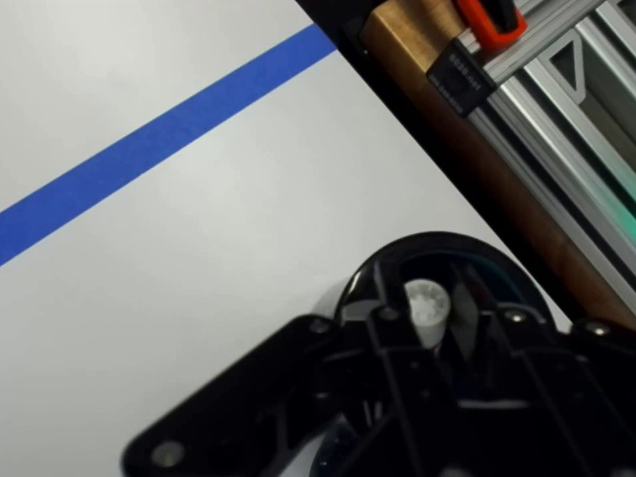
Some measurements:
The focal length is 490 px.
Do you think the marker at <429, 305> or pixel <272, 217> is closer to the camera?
I'd say the marker at <429, 305>.
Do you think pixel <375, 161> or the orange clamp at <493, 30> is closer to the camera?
I'd say the orange clamp at <493, 30>.
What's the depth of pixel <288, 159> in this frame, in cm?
About 29.8 cm.
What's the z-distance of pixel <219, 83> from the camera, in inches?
Looks like 11.8 in.
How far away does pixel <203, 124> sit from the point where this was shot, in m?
About 0.292 m from the camera.
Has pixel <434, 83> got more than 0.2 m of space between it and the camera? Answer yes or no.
yes
